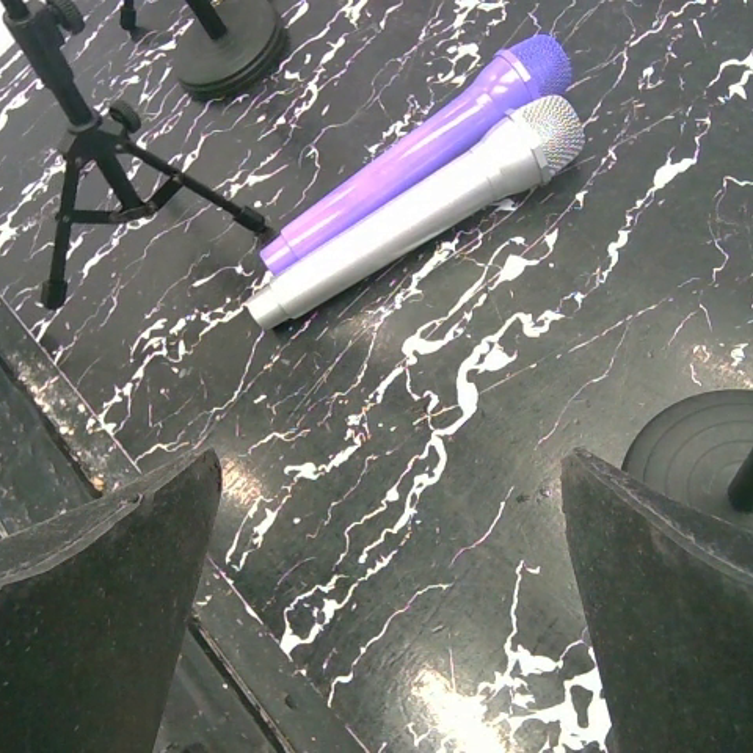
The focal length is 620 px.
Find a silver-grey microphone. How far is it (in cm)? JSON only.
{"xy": [523, 152], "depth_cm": 36.1}
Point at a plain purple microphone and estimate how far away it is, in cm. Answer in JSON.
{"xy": [526, 71], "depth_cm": 37.9}
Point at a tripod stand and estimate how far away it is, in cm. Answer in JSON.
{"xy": [94, 140], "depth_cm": 37.5}
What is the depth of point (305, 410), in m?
0.387
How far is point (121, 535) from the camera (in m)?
0.097
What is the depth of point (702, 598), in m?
0.081
